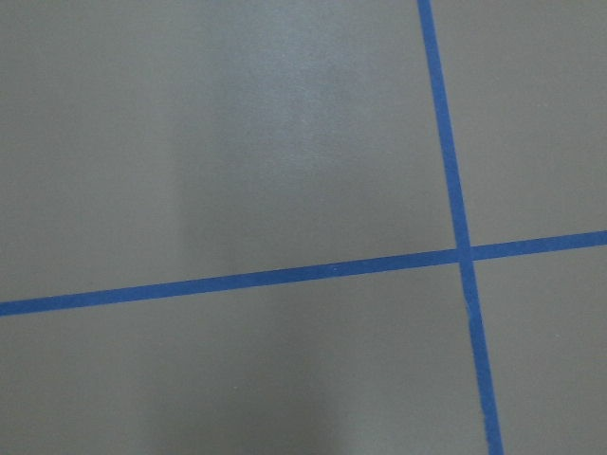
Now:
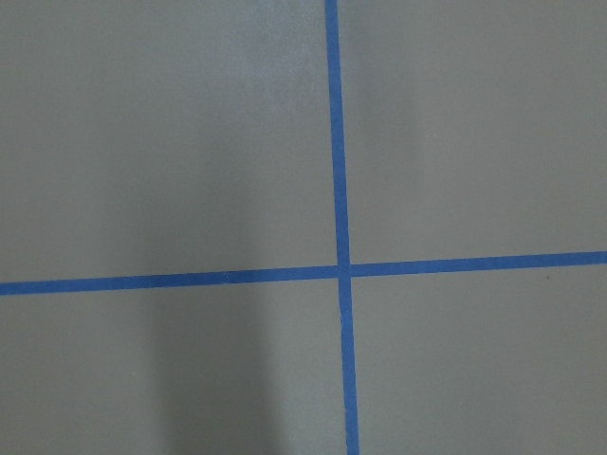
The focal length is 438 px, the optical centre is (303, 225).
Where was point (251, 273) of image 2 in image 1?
[362, 263]
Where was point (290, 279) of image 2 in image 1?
[406, 266]
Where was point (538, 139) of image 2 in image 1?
out of view
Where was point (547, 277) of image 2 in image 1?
out of view
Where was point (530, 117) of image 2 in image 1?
out of view
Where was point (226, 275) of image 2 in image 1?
[335, 267]
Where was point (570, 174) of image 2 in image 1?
out of view
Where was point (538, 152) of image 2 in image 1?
out of view
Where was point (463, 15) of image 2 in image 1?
out of view
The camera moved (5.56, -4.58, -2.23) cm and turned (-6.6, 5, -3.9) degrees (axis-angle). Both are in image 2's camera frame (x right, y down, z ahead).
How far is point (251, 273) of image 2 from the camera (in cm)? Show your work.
In image 1: (362, 263)
Lens distortion: small
With the camera's turn undone = (362, 263) rotated by (6.6, -5, 3.9) degrees = (322, 215)
Disparity in x = 322 - 251 = 71 px
Pixels from centre = 322 - 303 = 19 px
Depth = (focal length * move right - pixels from centre * move ahead) / disparity = (438 * 5.56 - 19 * (-2.23)) / 71 = (2435.28 - (-42.37)) / 71 = 2477.65 / 71 = 34.9 cm
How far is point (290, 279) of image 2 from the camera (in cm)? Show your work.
In image 1: (406, 266)
Lens distortion: small
With the camera's turn undone = (406, 266) rotated by (6.6, -5, 3.9) degrees = (365, 221)
Disparity in x = 365 - 290 = 75 px
Pixels from centre = 365 - 303 = 62 px
Depth = (focal length * move right - pixels from centre * move ahead) / disparity = (438 * 5.56 - 62 * (-2.23)) / 75 = (2435.28 - (-138.26)) / 75 = 2573.54 / 75 = 34.3 cm
